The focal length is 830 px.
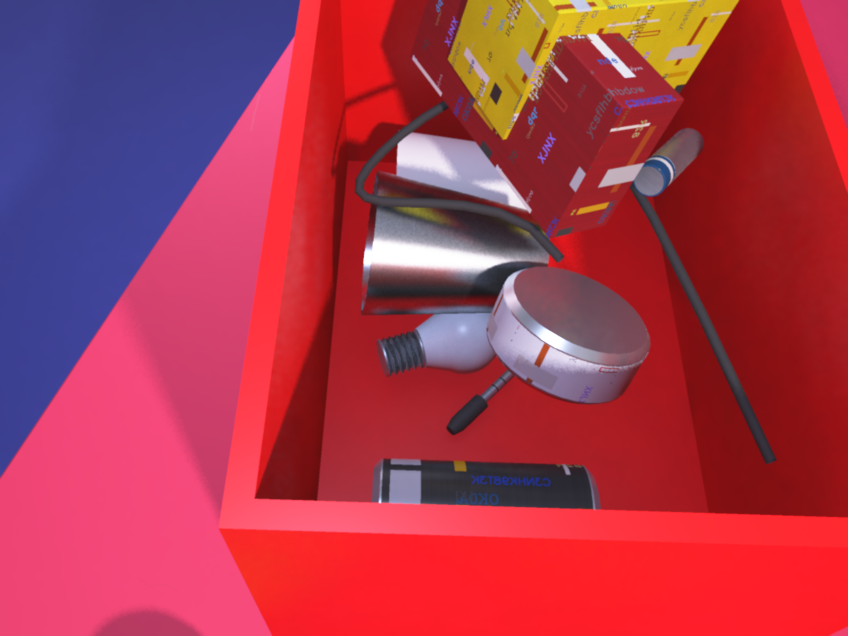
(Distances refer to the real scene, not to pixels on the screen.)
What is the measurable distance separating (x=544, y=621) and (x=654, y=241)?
0.34 metres

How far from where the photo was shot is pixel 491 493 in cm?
43.8

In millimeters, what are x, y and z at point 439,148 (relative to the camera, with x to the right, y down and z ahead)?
(10, -116, 565)

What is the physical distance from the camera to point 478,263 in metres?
0.47

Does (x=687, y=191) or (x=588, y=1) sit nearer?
(x=588, y=1)

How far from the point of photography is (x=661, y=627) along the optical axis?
0.37 metres

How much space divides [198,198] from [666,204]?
351 mm

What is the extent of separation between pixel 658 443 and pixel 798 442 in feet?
0.45

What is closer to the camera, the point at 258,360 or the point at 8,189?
the point at 258,360

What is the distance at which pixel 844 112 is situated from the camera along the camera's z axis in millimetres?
712

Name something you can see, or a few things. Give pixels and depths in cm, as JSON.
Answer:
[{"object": "box", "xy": [561, 121], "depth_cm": 40.0}, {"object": "battery", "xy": [668, 162], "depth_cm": 45.1}]

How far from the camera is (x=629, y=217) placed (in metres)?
0.63

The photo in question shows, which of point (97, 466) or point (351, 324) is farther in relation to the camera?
point (351, 324)

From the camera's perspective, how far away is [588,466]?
0.52 metres

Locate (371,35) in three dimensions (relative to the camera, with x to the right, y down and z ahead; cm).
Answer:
(-3.5, -18.8, 55.2)

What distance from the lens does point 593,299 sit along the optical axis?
17.99 inches

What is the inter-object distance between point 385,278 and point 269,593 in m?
0.19

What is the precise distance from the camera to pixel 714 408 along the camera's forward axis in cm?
50.4
